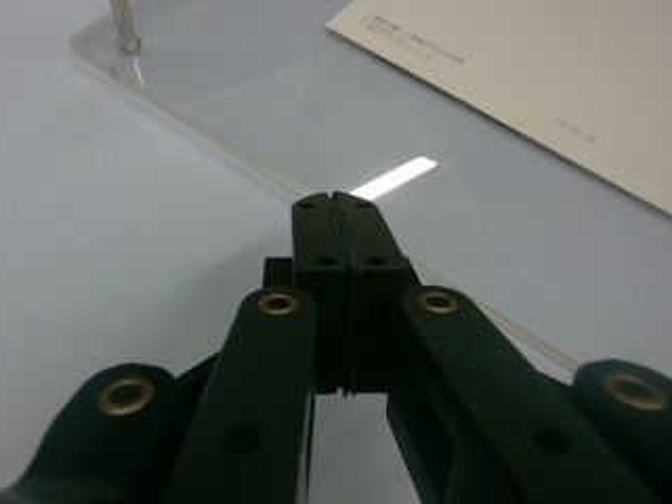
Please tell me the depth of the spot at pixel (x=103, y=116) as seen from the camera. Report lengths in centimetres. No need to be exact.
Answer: 20 centimetres.
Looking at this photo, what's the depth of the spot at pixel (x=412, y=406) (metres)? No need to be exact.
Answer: Depth: 0.08 metres.
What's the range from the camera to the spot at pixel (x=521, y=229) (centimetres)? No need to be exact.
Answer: The spot at pixel (x=521, y=229) sits about 20 centimetres away.
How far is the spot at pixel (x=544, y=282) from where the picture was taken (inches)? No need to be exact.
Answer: The depth is 8 inches.
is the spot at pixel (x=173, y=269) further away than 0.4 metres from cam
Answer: no
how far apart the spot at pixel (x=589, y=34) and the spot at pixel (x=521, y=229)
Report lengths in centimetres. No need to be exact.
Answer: approx 14 centimetres
